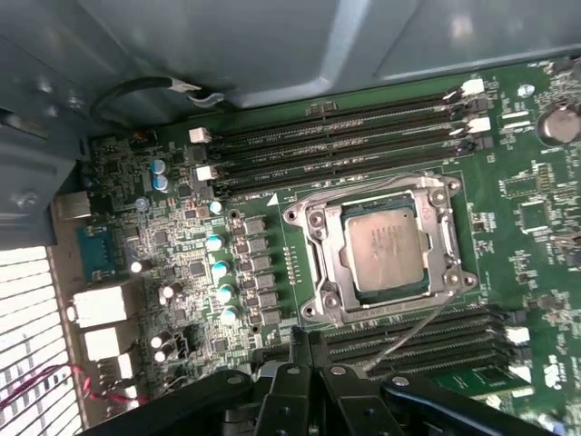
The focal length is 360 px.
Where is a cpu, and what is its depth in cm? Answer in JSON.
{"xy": [386, 250], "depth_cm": 20.1}
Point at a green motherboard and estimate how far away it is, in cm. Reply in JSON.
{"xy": [536, 209], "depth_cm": 21.1}
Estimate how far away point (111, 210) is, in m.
0.204
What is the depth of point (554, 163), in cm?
21.0
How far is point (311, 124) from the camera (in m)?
0.205
